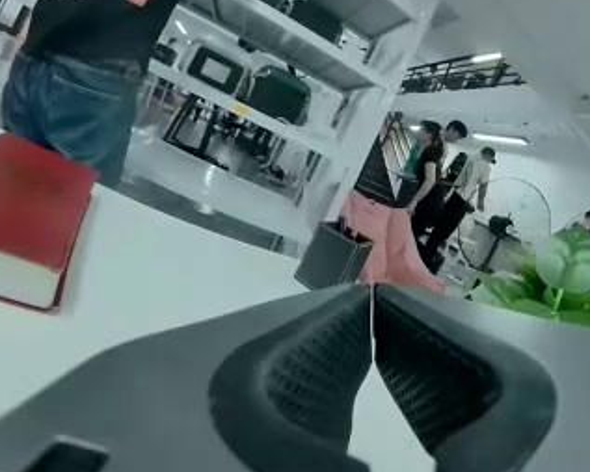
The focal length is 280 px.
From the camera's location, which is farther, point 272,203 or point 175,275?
point 272,203

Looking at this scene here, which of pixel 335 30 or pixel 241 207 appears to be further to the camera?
pixel 241 207

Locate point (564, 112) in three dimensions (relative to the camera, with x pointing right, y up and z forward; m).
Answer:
(3.191, 1.281, 2.159)

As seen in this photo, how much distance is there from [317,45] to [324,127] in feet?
1.316

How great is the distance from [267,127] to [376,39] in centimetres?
115.7

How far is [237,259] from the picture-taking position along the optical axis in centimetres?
55.4

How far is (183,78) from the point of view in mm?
1129

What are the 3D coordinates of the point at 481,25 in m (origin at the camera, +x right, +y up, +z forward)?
(1.608, 1.825, 1.658)

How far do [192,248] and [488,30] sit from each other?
2864mm

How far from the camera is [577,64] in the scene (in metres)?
1.566

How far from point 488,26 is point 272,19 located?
2142 millimetres

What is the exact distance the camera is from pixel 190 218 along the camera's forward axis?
1954mm

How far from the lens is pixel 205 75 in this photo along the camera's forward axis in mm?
1186

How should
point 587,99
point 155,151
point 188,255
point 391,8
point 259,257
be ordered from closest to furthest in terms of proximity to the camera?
point 188,255 → point 259,257 → point 391,8 → point 155,151 → point 587,99

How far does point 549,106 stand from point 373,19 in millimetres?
2702

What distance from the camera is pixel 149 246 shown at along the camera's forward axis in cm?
45.6

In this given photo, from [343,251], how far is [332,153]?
0.935 metres

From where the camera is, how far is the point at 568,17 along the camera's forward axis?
114.6 centimetres

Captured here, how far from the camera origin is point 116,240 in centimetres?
41.8

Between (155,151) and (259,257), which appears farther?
(155,151)

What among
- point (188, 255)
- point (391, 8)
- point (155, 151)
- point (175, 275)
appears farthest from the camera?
point (155, 151)

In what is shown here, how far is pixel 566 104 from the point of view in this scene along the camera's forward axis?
2.105m

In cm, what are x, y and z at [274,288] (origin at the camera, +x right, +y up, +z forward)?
(-3.5, -9.0, 51.0)
